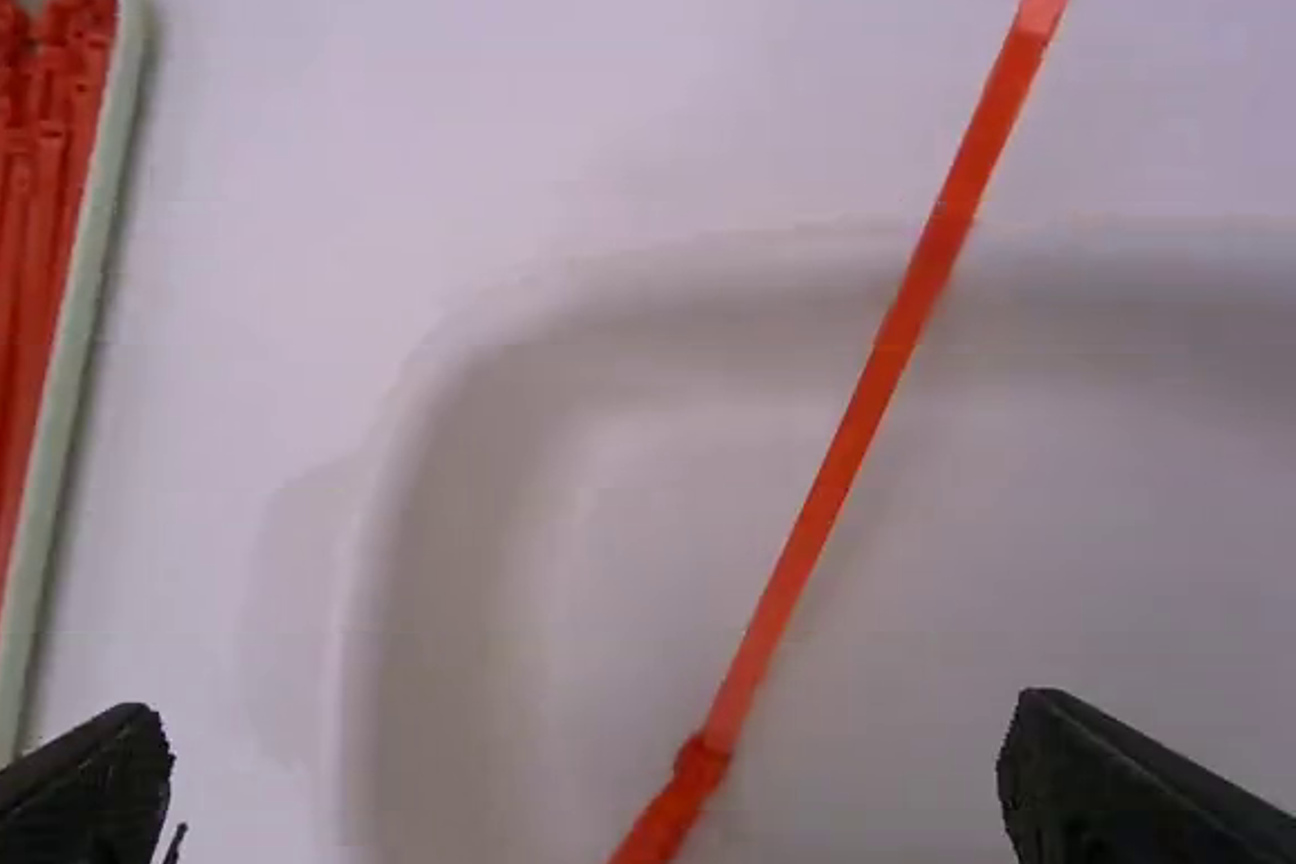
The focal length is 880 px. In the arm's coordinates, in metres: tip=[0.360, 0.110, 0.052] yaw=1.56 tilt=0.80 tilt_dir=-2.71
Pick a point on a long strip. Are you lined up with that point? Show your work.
Long strip: at (641, 858)
Going straight down, the gripper lands at: (769, 703)
Error right in the picture: about -0.027 m
Error up in the picture: about -0.029 m
Picture right, in the arm's axes = (cos(yaw), sin(yaw)) = (cos(1.56), sin(1.56)) = (0.011, 1.000)
Picture up, in the arm's axes = (-sin(yaw), cos(yaw)) = (-1.000, 0.011)
Move = error right * picture right + error up * picture up = -0.027 * (0.011, 1.000) + (-0.029) * (-1.000, 0.011) = (0.029, -0.027) m
Target = tip + move = (0.360, 0.110) + (0.029, -0.027) = (0.389, 0.083) m
Length of the move = sqrt(0.029^2 + (-0.027)^2) = 0.040 m
Lined up (within 0.02 m)? 0.040 >= 0.02, so no
